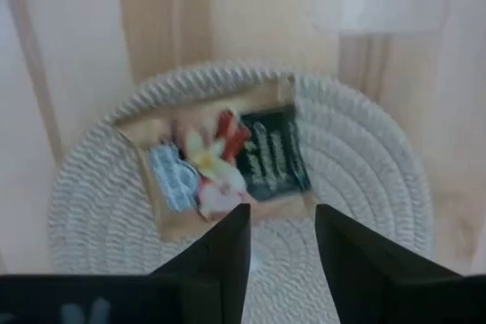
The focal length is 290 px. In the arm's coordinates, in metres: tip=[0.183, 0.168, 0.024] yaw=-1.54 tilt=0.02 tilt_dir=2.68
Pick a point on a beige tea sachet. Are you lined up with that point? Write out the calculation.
Beige tea sachet: at (223, 162)
Spot straight below the gripper: (280, 184)
Gap right in the picture: about -0.025 m
Gap up in the picture: about 0.013 m
Picture right, in the arm's axes = (cos(yaw), sin(yaw)) = (cos(-1.54), sin(-1.54)) = (0.031, -1.000)
Picture up, in the arm's axes = (-sin(yaw), cos(yaw)) = (1.000, 0.031)
Move = gap right * picture right + gap up * picture up = -0.025 * (0.031, -1.000) + 0.013 * (1.000, 0.031) = (0.012, 0.025) m
Target = tip + move = (0.183, 0.168) + (0.012, 0.025) = (0.195, 0.193) m
Distance to move = sqrt(0.012^2 + 0.025^2) = 0.028 m
Lined up (within 0.02 m)? 0.028 >= 0.02, so no
